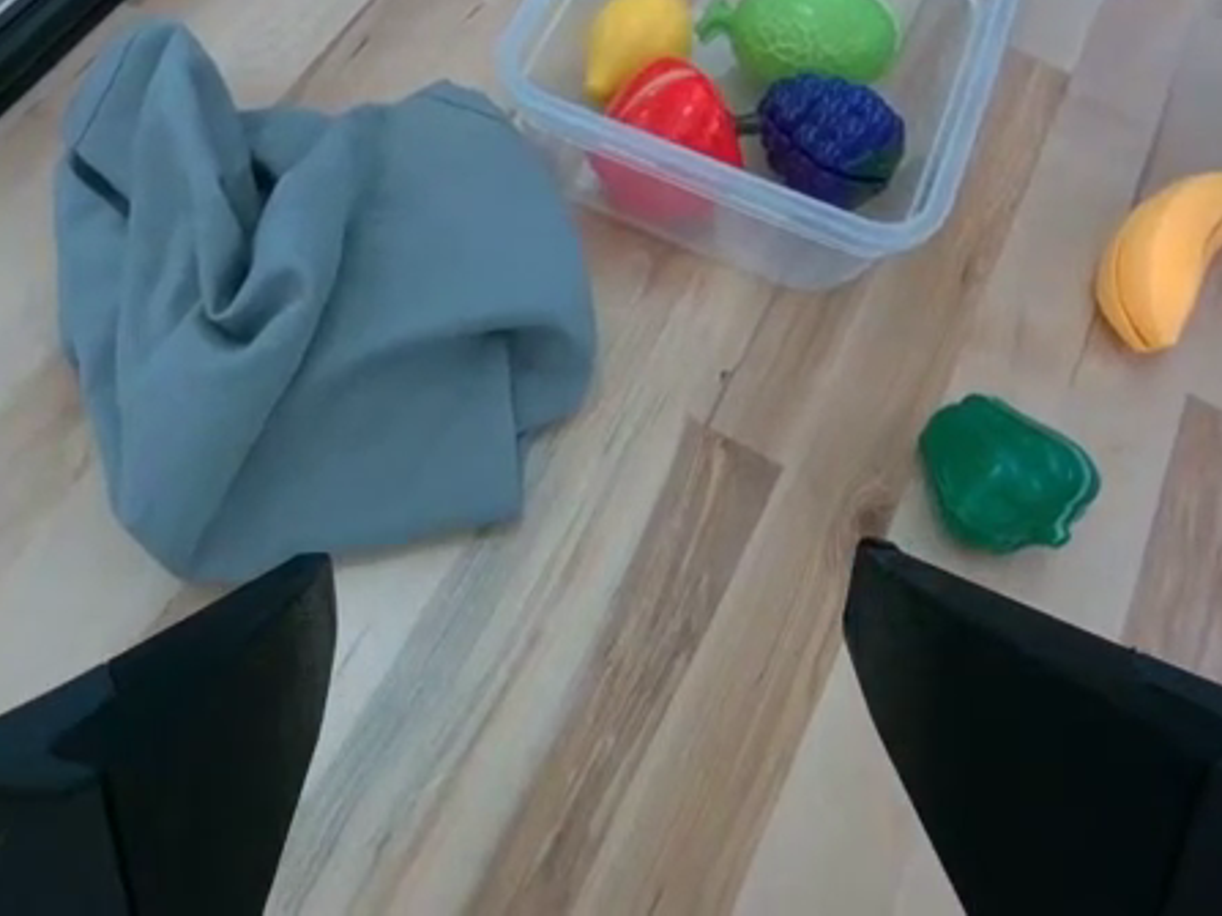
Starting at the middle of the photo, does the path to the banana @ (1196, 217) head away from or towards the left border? away from
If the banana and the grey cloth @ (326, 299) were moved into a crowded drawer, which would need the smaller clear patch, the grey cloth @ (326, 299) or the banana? the banana
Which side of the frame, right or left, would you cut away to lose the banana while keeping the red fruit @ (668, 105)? right
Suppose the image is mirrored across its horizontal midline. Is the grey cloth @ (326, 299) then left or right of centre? left
